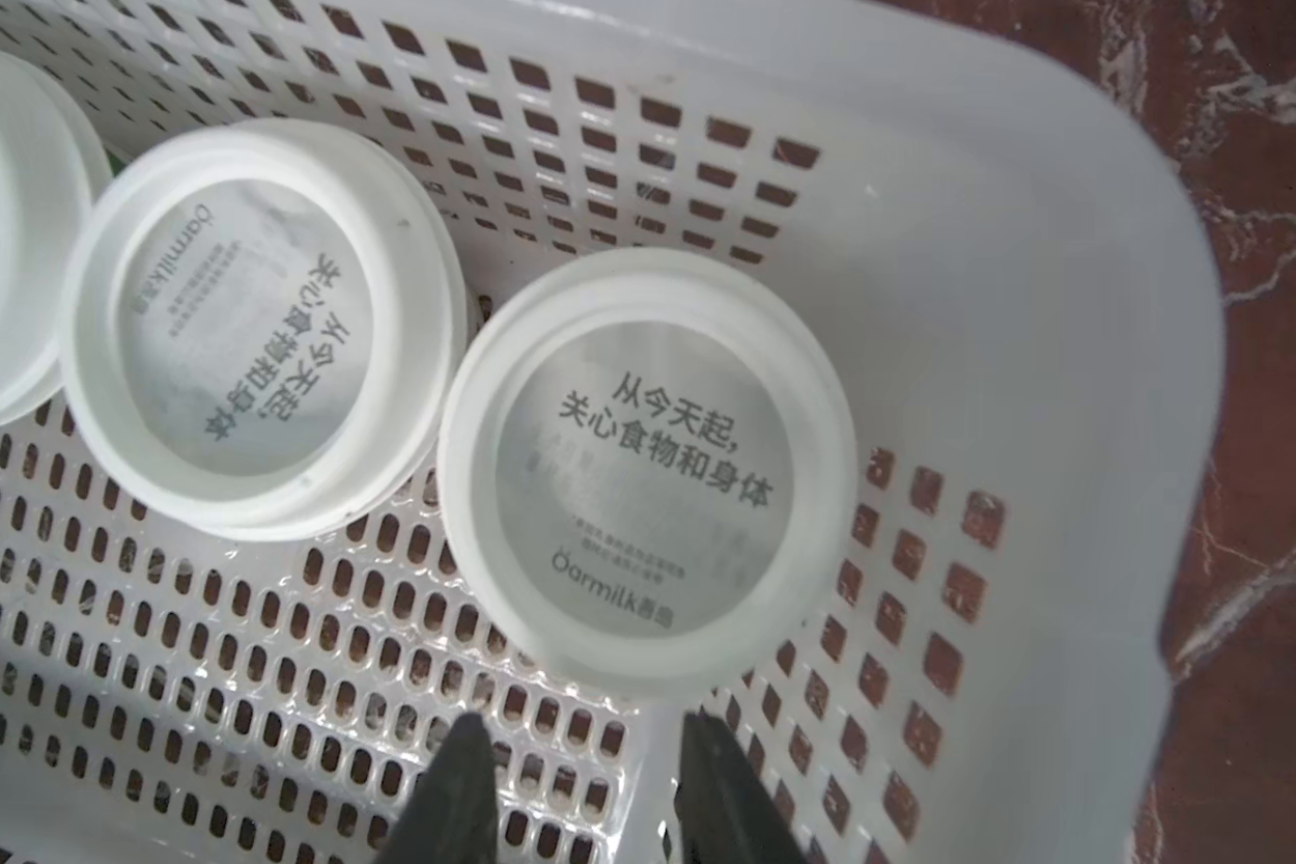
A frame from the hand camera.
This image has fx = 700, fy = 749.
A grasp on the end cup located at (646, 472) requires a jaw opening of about 68 mm.
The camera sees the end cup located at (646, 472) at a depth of 117 mm.
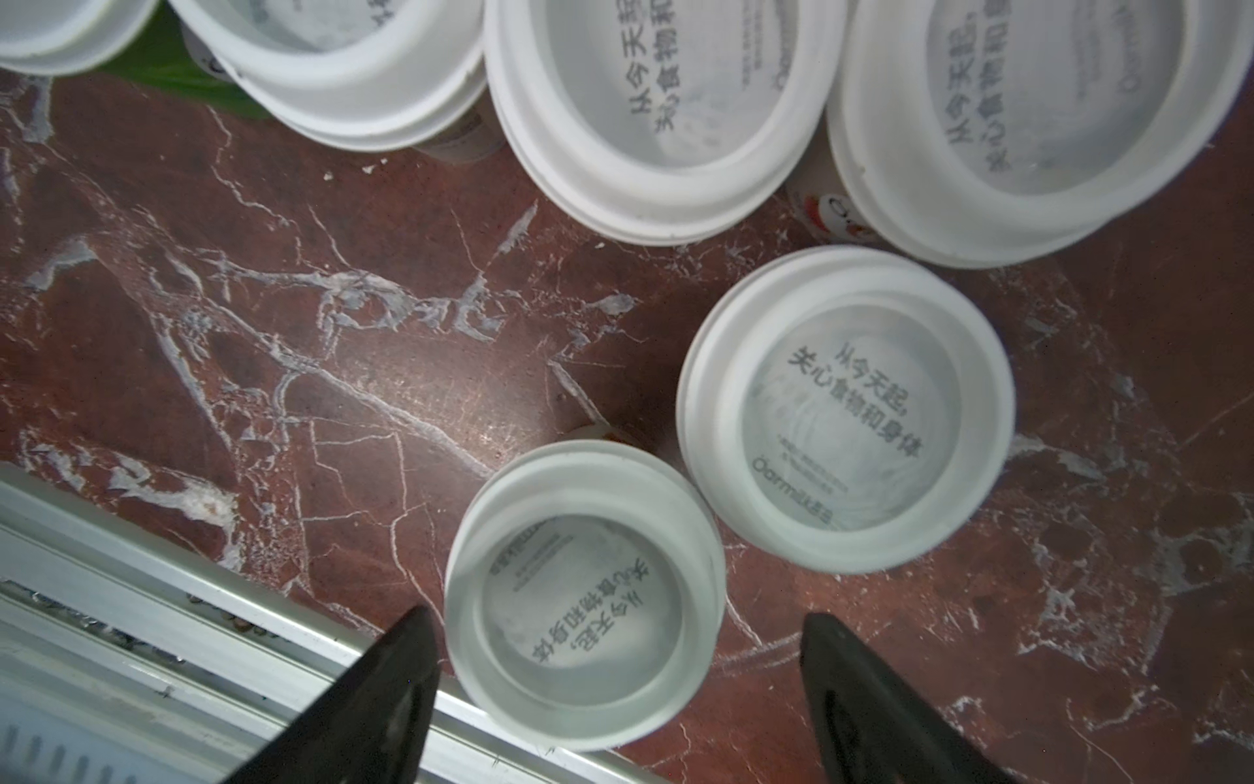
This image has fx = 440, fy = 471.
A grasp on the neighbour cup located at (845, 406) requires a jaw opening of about 71 mm.
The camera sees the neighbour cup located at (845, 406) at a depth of 104 mm.
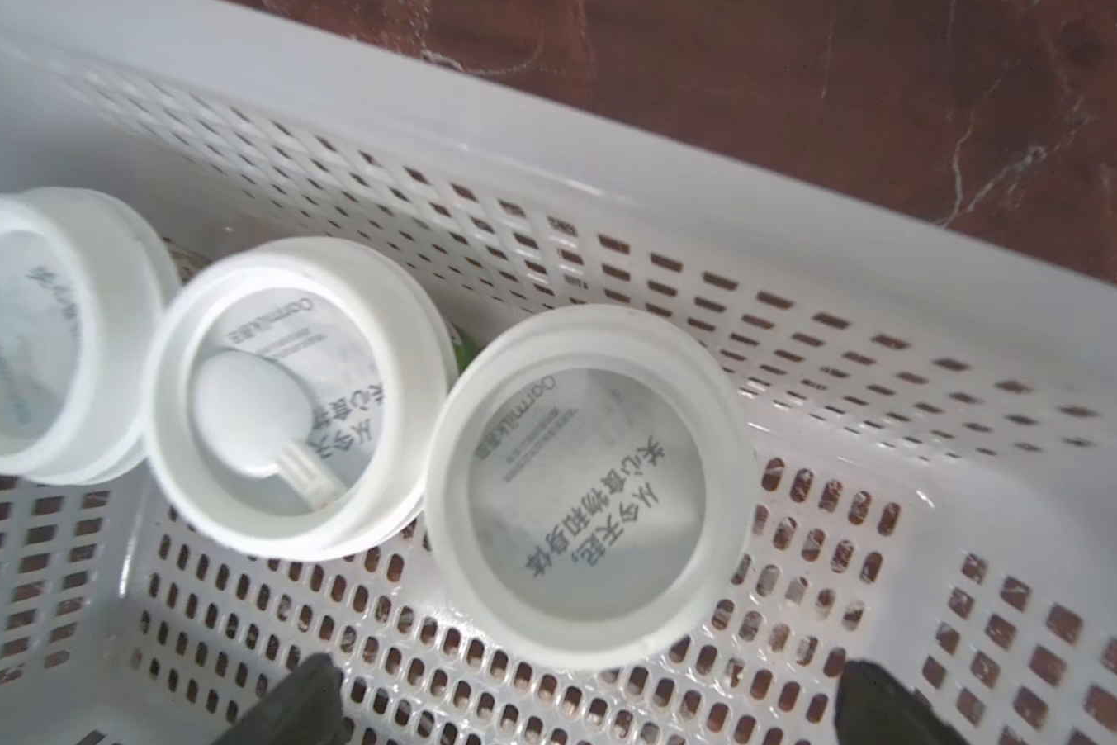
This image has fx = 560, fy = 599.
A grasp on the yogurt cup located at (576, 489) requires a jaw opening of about 67 mm.
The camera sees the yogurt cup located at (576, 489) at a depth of 122 mm.
